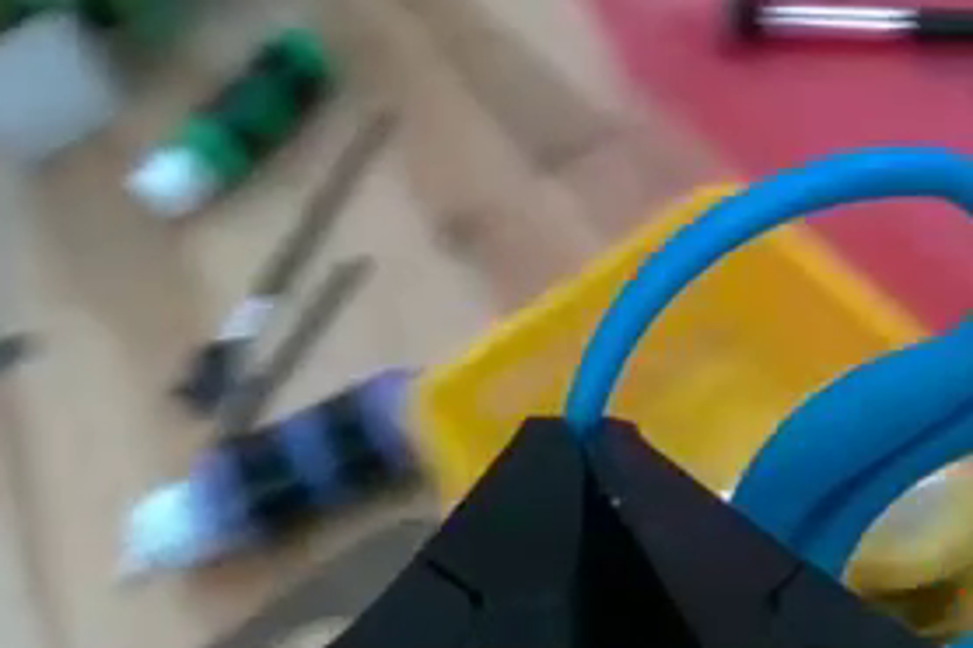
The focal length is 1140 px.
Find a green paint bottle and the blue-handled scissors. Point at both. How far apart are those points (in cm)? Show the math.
Green paint bottle: pixel (271, 96), depth ≈ 48.9 cm
Blue-handled scissors: pixel (925, 408), depth ≈ 12.0 cm
Offset across the image ≈ 16.1 cm
Depth offset = 48.9 - 12.0 = 36.9 cm
Straight-line distance = √(offset across the image² + depth offset²) = √(16.1² + 36.9²) = 40.3 cm
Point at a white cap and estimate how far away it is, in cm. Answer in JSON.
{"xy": [169, 180], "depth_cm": 47.9}
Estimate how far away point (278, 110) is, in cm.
49.3
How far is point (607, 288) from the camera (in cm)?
32.4
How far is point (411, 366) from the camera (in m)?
0.40
